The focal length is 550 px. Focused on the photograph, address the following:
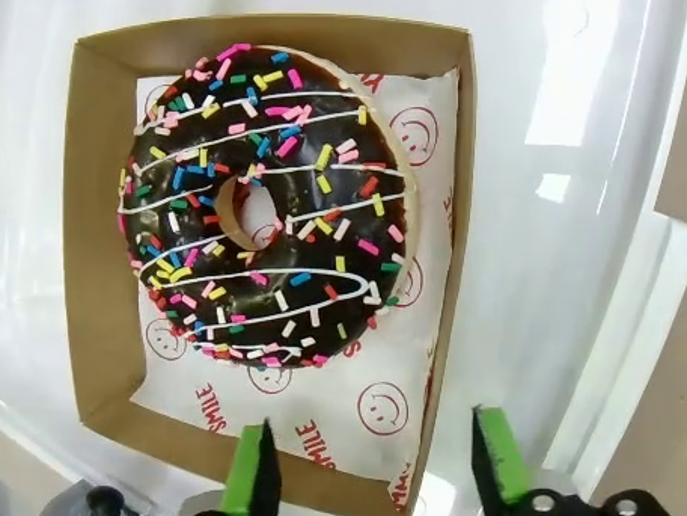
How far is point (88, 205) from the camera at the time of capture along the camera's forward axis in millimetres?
177

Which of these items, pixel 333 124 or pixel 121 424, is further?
pixel 121 424

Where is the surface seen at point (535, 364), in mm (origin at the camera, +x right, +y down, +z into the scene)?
(58, 32, 157)

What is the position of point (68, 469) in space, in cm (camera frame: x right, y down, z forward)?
(-12.2, 9.2, 20.7)

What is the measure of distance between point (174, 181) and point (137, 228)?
0.02 meters

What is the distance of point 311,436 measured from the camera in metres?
0.18

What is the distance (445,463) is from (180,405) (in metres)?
0.10

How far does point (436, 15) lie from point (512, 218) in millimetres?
66

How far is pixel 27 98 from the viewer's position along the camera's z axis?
0.21 meters

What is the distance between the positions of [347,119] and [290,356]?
0.215 feet

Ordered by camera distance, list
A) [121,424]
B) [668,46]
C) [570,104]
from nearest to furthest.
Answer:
[668,46] → [570,104] → [121,424]

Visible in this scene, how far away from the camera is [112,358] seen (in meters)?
0.20

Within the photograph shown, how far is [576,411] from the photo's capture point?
143mm

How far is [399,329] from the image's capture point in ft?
0.56

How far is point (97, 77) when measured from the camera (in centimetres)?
16.7

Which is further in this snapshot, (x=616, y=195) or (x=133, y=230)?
(x=133, y=230)

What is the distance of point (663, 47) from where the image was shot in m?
0.12

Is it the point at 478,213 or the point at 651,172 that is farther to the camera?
the point at 478,213

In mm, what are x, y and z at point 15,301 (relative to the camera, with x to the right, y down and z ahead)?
(-158, 19, 230)

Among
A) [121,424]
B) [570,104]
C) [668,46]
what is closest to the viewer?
[668,46]

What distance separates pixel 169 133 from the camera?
14.4cm

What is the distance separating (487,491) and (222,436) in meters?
0.11

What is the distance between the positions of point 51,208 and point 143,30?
0.10m
